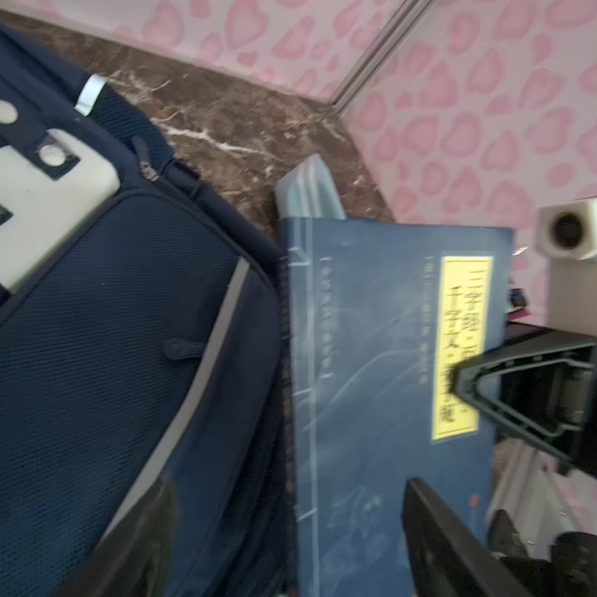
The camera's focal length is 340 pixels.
### If this image were rotated 180 degrees, which side of the blue book would the gripper be on, right or left?
right

### For someone facing the lens head-on, which arm, left or right, would have to reach across their body to touch the blue book?
right

